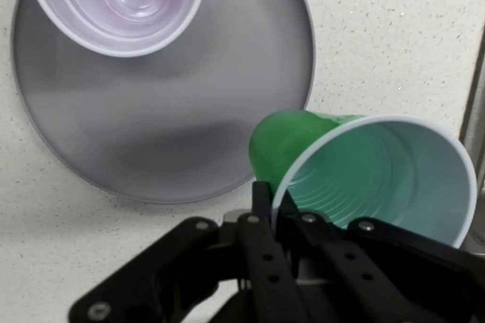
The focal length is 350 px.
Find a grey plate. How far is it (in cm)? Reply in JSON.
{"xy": [146, 120], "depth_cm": 33.7}
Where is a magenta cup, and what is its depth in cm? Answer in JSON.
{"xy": [131, 34], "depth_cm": 23.5}
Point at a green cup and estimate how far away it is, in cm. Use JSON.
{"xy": [380, 167], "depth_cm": 19.9}
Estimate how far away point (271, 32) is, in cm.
31.4
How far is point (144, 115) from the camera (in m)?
0.336
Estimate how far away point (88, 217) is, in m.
0.379
